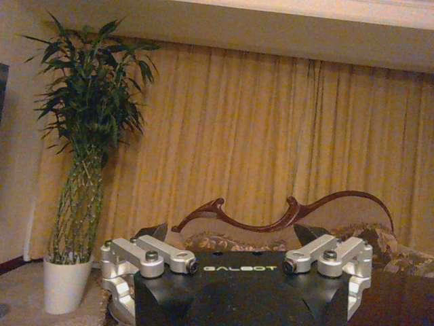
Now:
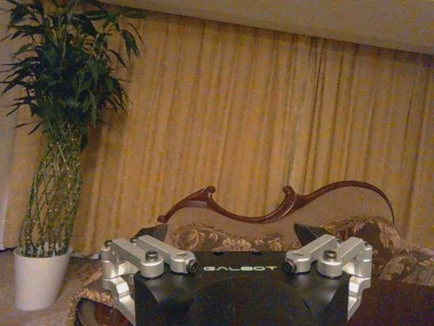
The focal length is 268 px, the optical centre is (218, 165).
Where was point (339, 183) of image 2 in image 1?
[339, 193]
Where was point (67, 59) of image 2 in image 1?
[92, 88]
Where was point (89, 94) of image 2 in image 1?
[111, 117]
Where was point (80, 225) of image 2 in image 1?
[98, 237]
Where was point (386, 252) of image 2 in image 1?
[384, 257]
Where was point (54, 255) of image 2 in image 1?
[78, 262]
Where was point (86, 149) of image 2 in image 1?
[106, 166]
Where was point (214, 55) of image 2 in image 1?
[220, 79]
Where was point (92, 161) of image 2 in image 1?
[110, 178]
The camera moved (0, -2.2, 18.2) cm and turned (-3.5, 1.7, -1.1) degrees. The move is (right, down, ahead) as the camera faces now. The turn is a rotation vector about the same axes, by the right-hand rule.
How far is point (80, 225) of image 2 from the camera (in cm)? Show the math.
Match in image 1: (98, 237)
Lens distortion: small
With the camera's turn undone = (98, 237) rotated by (3.5, -1.7, 1.1) degrees = (89, 218)
Disparity in x = 89 - 80 = 9 px, too small to triangulate
Depth ≈ 237.0 cm
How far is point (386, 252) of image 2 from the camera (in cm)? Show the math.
Match in image 1: (384, 257)
Lens distortion: small
With the camera's turn undone = (384, 257) rotated by (3.5, -1.7, 1.1) degrees = (369, 241)
Disparity in x = 369 - 386 = -17 px
Pixels from centre = 369 - 218 = 151 px
Depth = (focal length × move right - pixels from centre × move ahead) / disparity = (268 × 0 - 151 × 18.2) / (-17) = (0 - 2748.2) / (-17) = -2748.2 / (-17) = 161.7 cm
